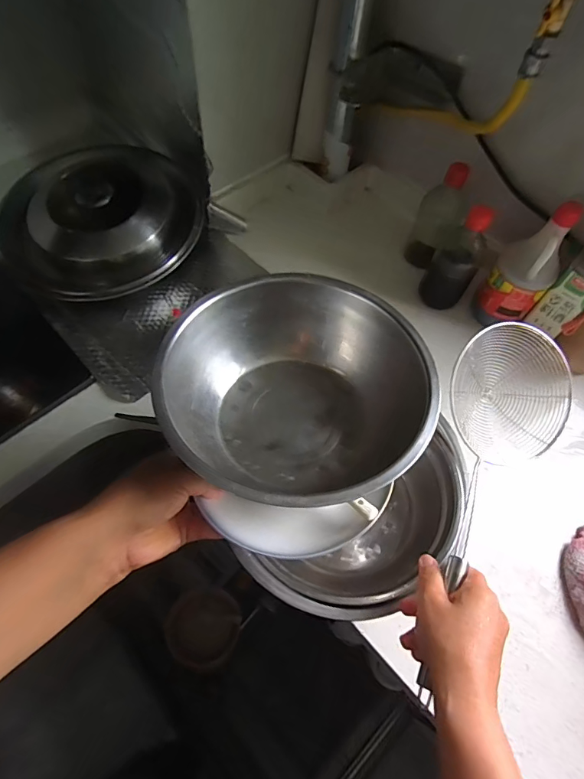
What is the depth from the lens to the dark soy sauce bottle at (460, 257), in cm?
67.9
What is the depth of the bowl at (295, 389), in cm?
36.7
